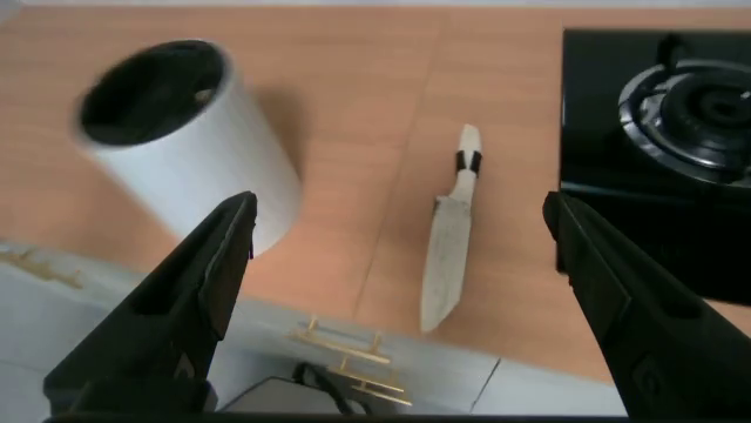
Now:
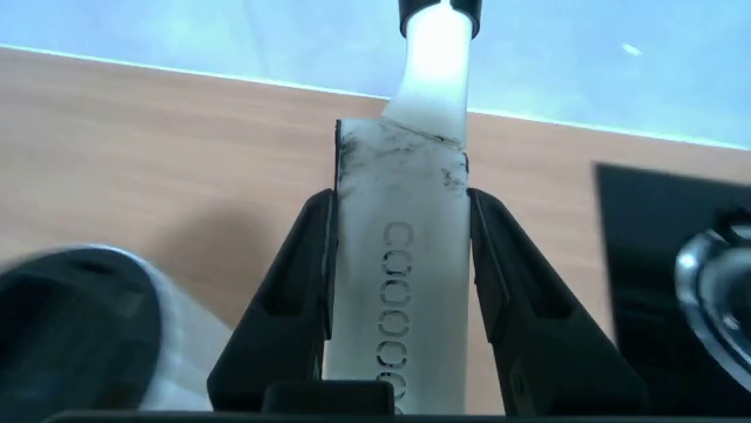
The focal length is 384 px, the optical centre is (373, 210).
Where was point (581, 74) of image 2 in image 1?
out of view
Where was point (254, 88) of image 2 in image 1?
out of view
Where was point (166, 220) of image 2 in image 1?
hidden
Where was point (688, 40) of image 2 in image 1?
out of view
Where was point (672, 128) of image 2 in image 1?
out of view
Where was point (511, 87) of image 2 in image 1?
out of view
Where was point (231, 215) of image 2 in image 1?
[259, 73]
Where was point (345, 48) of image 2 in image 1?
out of view
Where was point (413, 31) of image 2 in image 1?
out of view
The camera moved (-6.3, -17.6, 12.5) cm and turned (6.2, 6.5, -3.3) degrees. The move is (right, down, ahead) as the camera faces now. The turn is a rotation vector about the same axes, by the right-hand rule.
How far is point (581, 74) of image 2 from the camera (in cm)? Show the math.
Match in image 1: out of view, so can't triangulate
Estimated depth ≈ 46.5 cm
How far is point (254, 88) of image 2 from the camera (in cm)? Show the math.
Match in image 1: out of view, so can't triangulate
Estimated depth ≈ 60.6 cm
